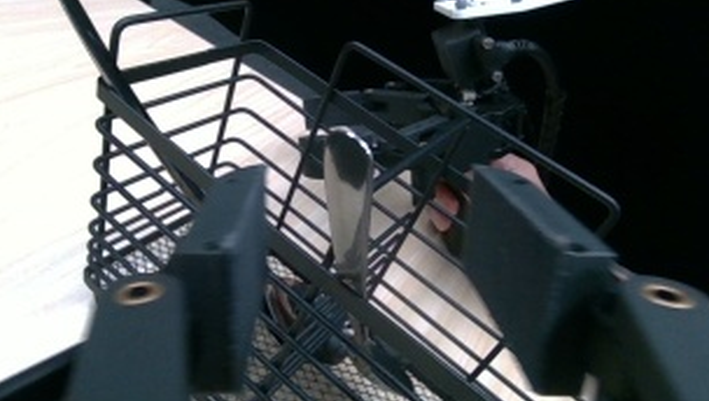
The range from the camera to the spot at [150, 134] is 14.8 cm.
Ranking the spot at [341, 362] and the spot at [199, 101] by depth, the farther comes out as the spot at [199, 101].
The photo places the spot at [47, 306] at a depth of 23.1 cm.
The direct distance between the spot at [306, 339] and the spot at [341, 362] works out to 3.1 cm.
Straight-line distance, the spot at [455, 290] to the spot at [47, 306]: 22.8 cm.
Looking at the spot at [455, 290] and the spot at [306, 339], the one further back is the spot at [455, 290].
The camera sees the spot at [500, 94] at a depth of 30.2 cm.
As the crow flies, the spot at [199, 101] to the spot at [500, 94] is 23.0 cm.
